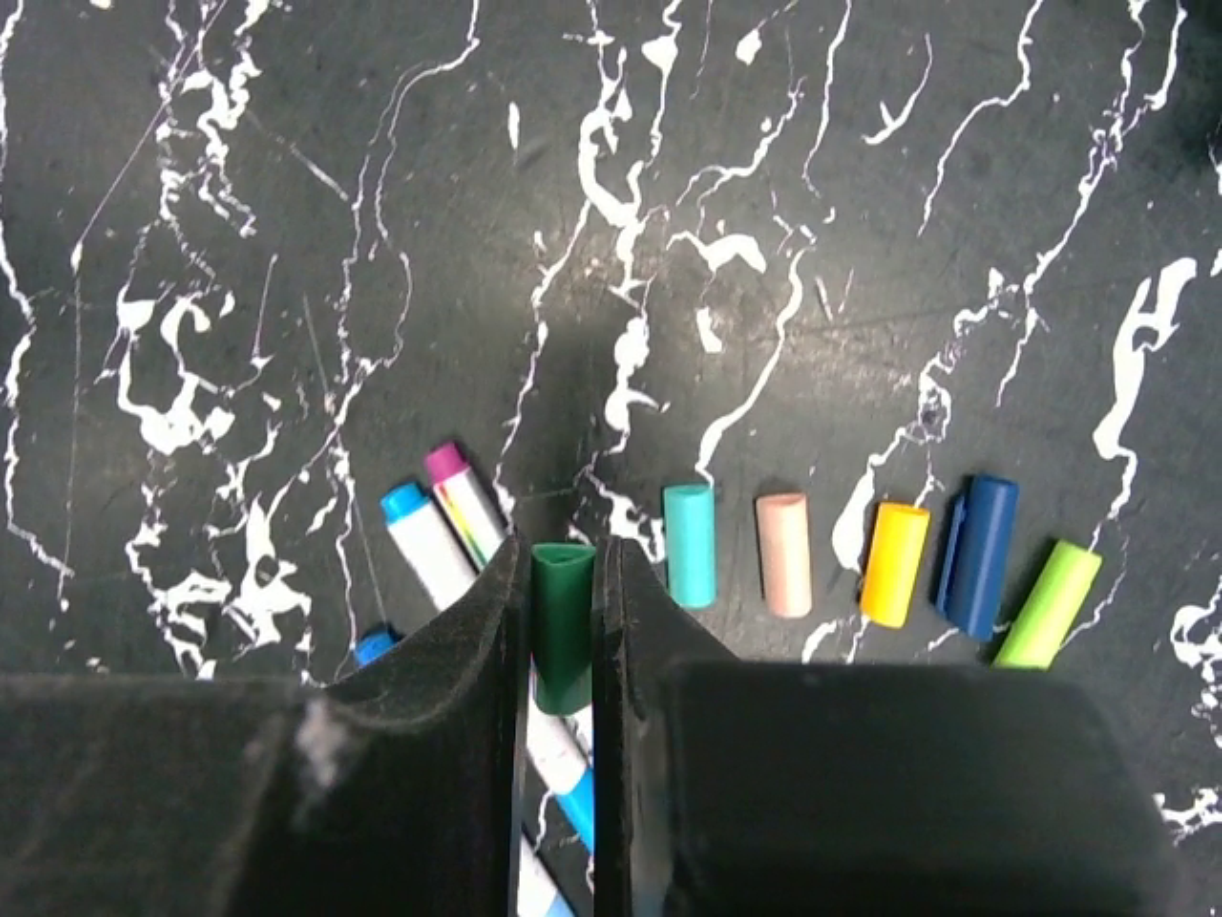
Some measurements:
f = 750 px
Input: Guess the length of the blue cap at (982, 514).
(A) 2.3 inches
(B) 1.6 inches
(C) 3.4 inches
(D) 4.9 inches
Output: (B) 1.6 inches
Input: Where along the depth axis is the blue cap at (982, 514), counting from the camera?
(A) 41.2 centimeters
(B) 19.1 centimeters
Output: (B) 19.1 centimeters
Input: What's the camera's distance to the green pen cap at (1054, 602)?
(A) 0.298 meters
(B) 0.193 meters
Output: (B) 0.193 meters
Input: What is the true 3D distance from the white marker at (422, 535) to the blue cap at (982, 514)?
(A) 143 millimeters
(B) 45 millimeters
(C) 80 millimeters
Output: (A) 143 millimeters
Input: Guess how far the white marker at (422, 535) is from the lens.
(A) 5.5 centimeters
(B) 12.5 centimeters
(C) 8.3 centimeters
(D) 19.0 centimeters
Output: (D) 19.0 centimeters
